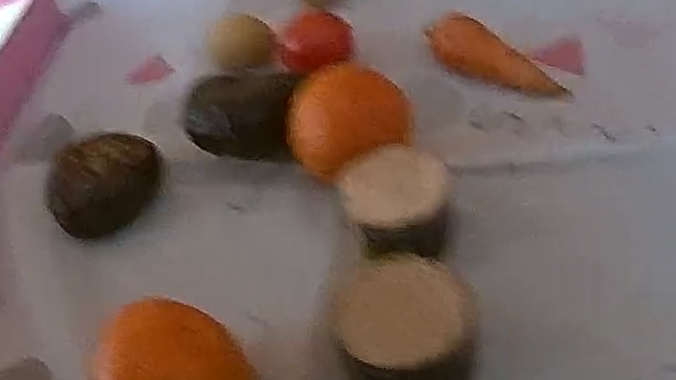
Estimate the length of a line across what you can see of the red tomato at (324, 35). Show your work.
Real size ≈ 2.9 cm
Edges: (280, 49), (350, 28)
Size in the image = sqrt((350 - 280)^2 + (49 - 28)^2) = 73 px
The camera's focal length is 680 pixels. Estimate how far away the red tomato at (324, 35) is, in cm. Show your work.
Distance from the camera = focal length * real size / size in the image = 680 * 2.9 / 73 = 27.0 cm
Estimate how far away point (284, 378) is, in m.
0.179
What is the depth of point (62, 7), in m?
0.350
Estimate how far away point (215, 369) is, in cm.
15.4
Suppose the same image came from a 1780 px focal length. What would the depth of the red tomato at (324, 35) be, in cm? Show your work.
Distance from the camera = focal length * real size / size in the image = 1780 * 2.9 / 73 = 70.7 cm
